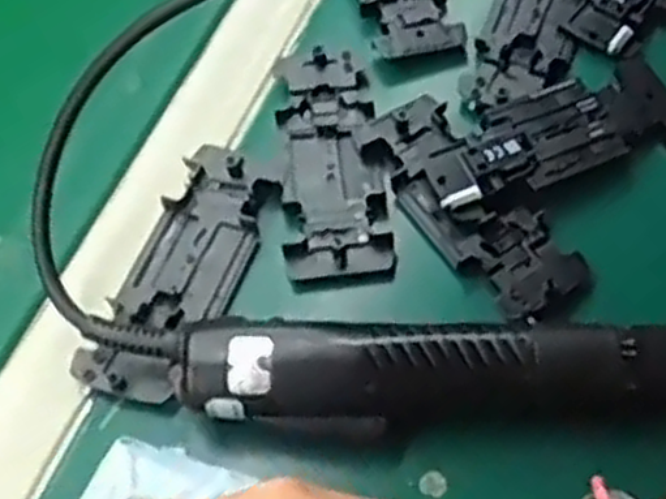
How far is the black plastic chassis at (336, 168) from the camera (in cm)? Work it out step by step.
Endpoints: (314, 47), (350, 280)
True size ≈ 11.1 cm
Size in the image = √((350 − 314)² + (280 − 47)²) = 236 px
Focal length ≈ 1010 px
Depth = focal length × true size ÷ size in the image = 1010 × 11.1 ÷ 236 = 47.5 cm
